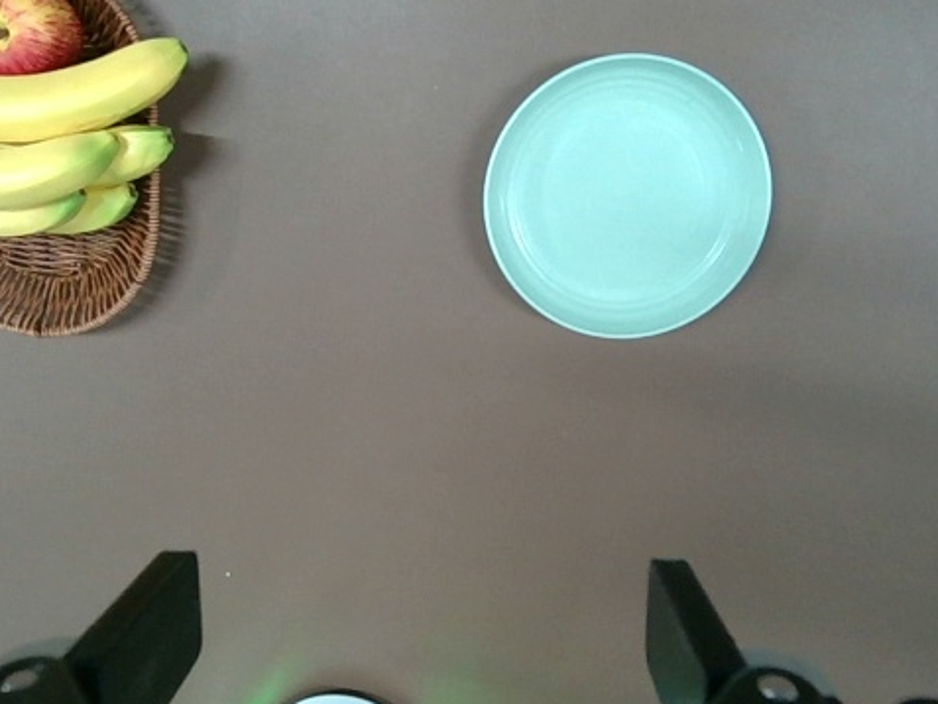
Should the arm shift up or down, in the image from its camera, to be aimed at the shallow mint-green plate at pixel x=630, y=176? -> Up.
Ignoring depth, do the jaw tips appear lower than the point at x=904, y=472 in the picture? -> Yes.
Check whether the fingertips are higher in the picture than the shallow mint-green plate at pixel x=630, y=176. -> No.
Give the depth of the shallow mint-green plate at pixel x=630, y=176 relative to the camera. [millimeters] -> 548 millimetres.
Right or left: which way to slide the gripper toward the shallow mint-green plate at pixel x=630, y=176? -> Right.
